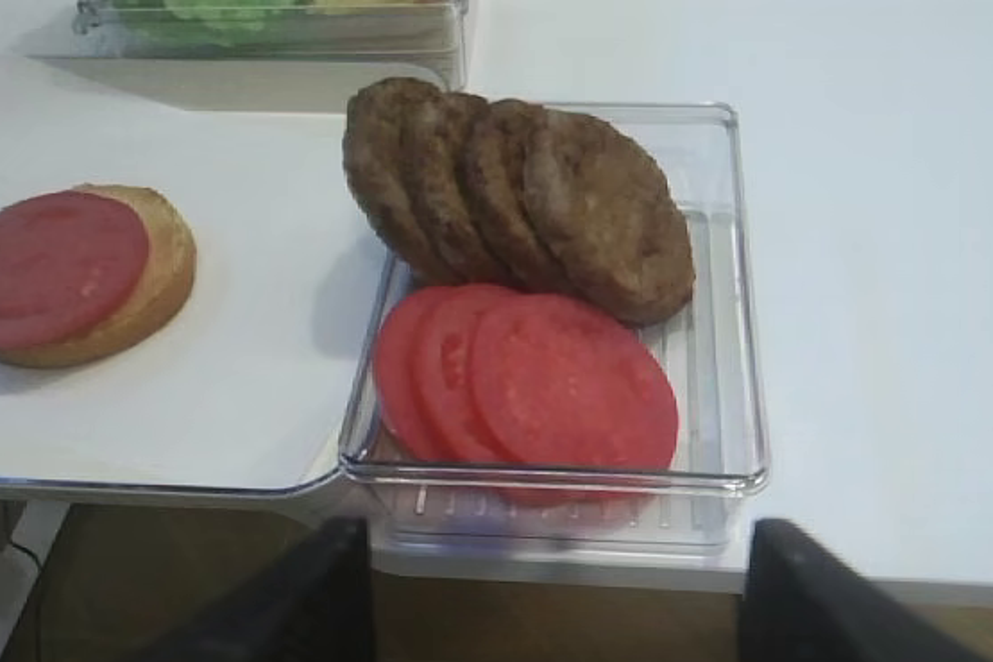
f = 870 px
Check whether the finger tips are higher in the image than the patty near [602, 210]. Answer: no
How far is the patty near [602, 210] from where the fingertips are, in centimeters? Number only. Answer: 23.6
